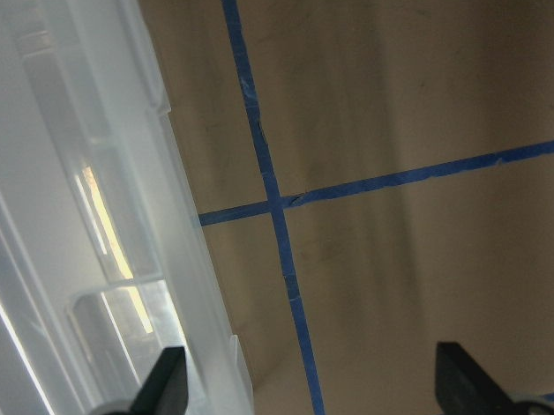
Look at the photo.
> distance camera point column 262, row 218
Report lengths in inches. Format: JSON
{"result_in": 12.6}
> What's the distance from my viewpoint to point column 439, row 280 in inches? Format: JSON
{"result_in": 13.4}
> How far is point column 303, row 236 from me, looking through this camera in inches? Format: JSON
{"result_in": 12.8}
> How long would a straight line from point column 439, row 280 to point column 295, row 277 be in inches? Format: JSON
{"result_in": 4.7}
> Roughly how far is point column 408, row 160 from point column 196, row 118 in the actual scene in inches? Format: JSON
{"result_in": 6.4}
